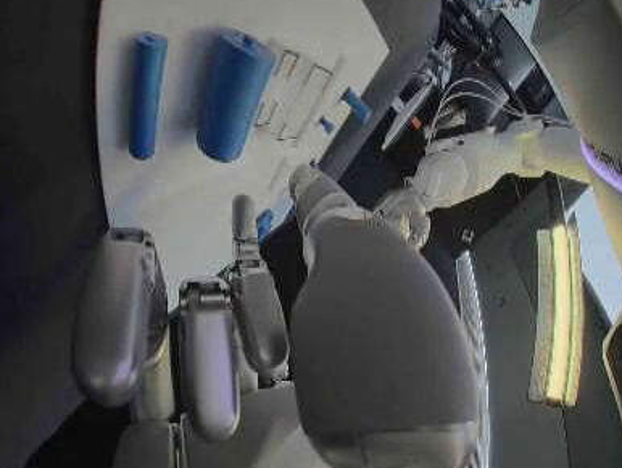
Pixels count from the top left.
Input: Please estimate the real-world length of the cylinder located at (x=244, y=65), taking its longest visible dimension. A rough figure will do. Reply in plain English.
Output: The real-world length of the cylinder located at (x=244, y=65) comes to approximately 6 cm.
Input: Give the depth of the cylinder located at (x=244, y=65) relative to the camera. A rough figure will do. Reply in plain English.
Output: The cylinder located at (x=244, y=65) has a depth from the camera of 9 cm.
